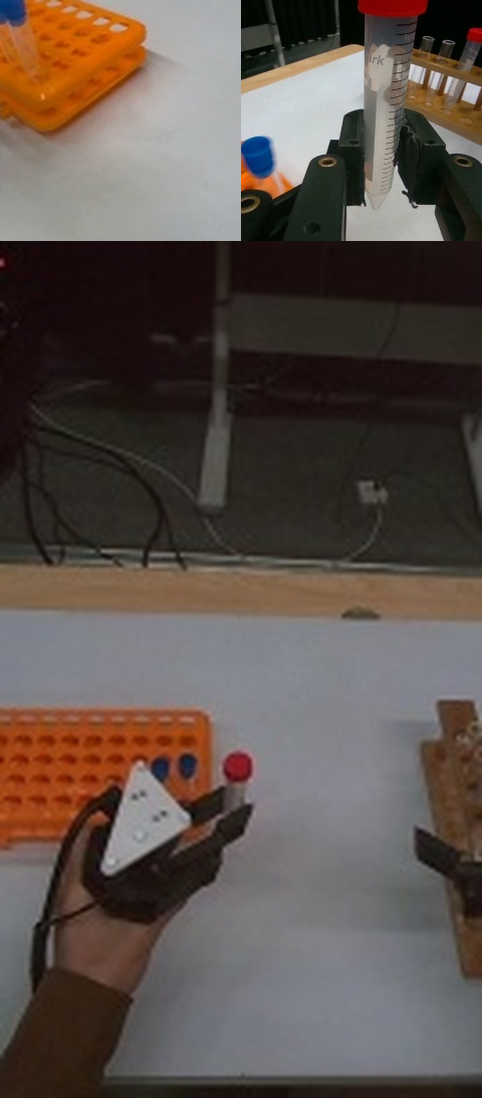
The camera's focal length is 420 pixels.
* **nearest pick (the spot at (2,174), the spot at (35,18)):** spot at (2,174)
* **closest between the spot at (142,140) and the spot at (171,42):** spot at (142,140)
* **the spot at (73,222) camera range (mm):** 279
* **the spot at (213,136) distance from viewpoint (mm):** 314
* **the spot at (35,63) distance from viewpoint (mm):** 308
